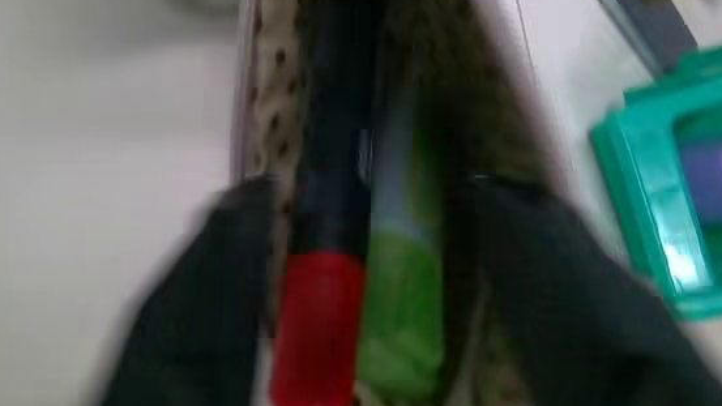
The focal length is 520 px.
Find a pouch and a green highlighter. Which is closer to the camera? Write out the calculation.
Pouch: pixel (270, 8), depth ≈ 12.8 cm
Green highlighter: pixel (406, 287), depth ≈ 10.7 cm
Compare the depths: 10.7 < 12.8
Answer: green highlighter
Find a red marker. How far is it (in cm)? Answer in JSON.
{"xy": [327, 269], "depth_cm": 10.6}
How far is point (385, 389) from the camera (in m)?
0.107
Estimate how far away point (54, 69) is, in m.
0.136
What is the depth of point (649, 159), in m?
0.258
